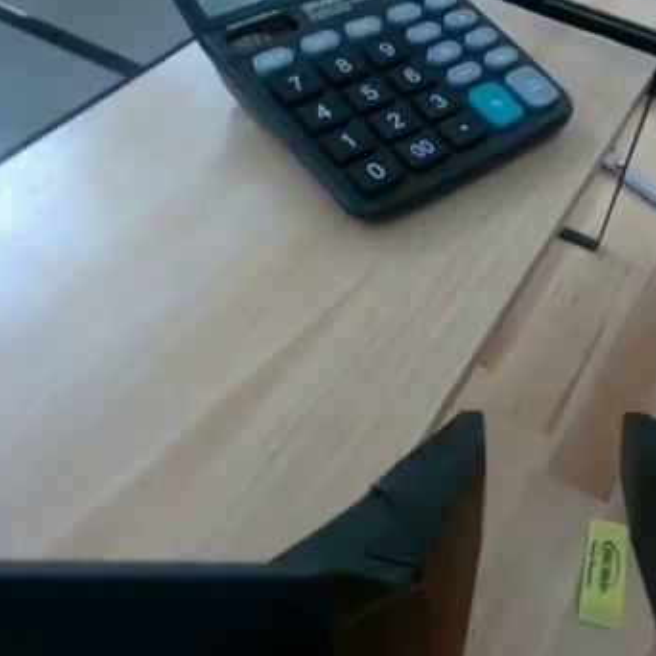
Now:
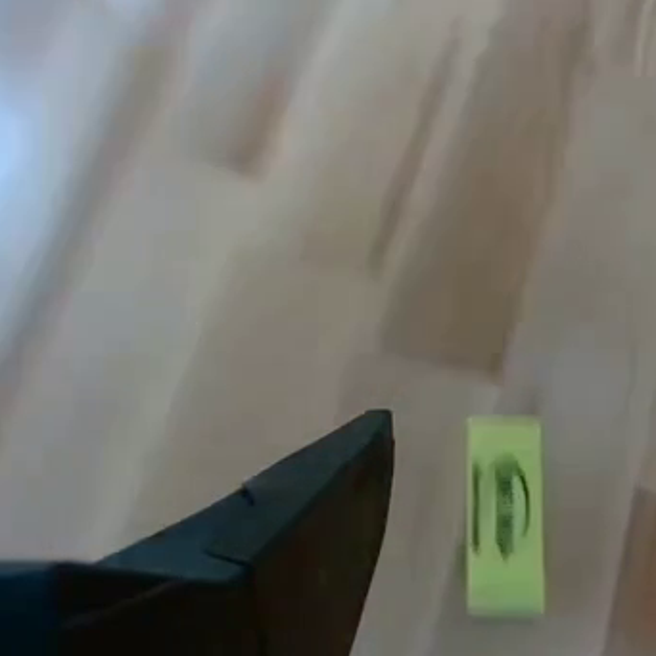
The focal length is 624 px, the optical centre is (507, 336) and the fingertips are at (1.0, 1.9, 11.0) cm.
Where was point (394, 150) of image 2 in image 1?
[564, 376]
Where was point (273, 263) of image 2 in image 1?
[495, 419]
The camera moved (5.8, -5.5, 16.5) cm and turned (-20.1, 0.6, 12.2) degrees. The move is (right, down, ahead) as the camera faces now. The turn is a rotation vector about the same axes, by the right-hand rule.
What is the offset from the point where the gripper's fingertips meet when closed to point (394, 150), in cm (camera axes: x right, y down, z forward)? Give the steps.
Match in image 1: (564, 376)
Lens distortion: small
Without the rotation = (564, 376) rotated by (20.1, -0.6, -12.2) degrees = (543, 141)
Disparity in x = 543 - 394 = 149 px
Pixels from centre = 543 - 507 = 36 px
Depth = (focal length · move right - pixels from centre · move ahead) / disparity = (624 · 5.8 - 36 · 16.5) / 149 = (3619.2 - 594) / 149 = 3025.2 / 149 = 20.3 cm
Right of the camera = (x - centre x) · depth / focal length = (394 - 507) · 20.3 / 624 = -3.7 cm
Down from the camera = (y - centre y) · depth / focal length = (150 - 336) · 20.3 / 624 = -6.1 cm
Offset = (right, down, depth) - fingertips = (-3.7, -6.1, 20.3) - (1.0, 1.9, 11.0) = (-4.7, -8.0, 9.3) cm
Between the fingers? no
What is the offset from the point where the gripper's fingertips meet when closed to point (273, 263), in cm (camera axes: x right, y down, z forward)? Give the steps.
Match in image 1: (495, 419)
Lens distortion: small
Without the rotation = (495, 419) rotated by (20.1, -0.6, -12.2) degrees = (483, 200)
Disparity in x = 483 - 273 = 210 px
Pixels from centre = 483 - 507 = -24 px
Depth = (focal length · move right - pixels from centre · move ahead) / disparity = (624 · 5.8 - (-24) · 16.5) / 210 = (3619.2 - (-396)) / 210 = 4015.2 / 210 = 19.1 cm
Right of the camera = (x - centre x) · depth / focal length = (273 - 507) · 19.1 / 624 = -7.2 cm
Down from the camera = (y - centre y) · depth / focal length = (263 - 336) · 19.1 / 624 = -2.2 cm
Offset = (right, down, depth) - fingertips = (-7.2, -2.2, 19.1) - (1.0, 1.9, 11.0) = (-8.2, -4.1, 8.1) cm
Between the fingers? no
